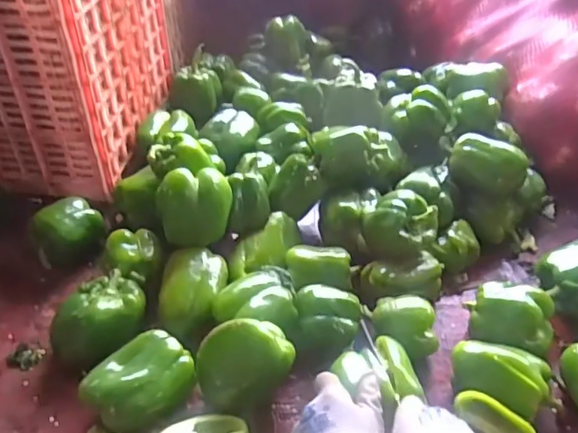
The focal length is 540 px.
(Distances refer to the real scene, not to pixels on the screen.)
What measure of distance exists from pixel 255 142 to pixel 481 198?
1.298 feet

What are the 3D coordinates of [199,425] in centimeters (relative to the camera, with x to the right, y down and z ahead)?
(-9.2, 21.6, 55.5)

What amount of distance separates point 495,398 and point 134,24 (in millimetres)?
816

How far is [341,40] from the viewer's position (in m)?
1.387

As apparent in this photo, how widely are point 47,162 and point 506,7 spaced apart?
941mm

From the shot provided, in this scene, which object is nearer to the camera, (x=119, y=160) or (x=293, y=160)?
(x=293, y=160)

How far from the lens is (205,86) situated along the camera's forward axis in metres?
1.110

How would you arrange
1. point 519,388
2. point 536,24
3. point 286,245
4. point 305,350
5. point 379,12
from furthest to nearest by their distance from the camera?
point 379,12 > point 536,24 > point 286,245 > point 305,350 > point 519,388

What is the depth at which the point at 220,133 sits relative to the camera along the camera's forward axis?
950 millimetres

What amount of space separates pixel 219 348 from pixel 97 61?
1.591 ft

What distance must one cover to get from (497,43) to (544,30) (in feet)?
0.312

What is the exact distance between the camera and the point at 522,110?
948mm

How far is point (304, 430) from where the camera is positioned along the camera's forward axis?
492 millimetres

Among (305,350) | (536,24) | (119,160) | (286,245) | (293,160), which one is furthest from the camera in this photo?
(536,24)

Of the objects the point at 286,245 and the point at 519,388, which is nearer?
the point at 519,388

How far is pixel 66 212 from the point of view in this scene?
2.559ft

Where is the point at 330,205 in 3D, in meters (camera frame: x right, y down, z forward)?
(0.060, -0.016, 0.777)

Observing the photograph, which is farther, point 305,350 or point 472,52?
point 472,52

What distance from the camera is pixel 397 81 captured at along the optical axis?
1127 mm

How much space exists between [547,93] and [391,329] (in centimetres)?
54.8

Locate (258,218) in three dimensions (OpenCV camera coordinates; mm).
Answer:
(-44, 2, 771)

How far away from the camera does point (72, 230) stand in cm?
76.9

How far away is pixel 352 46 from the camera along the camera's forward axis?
138.7 centimetres
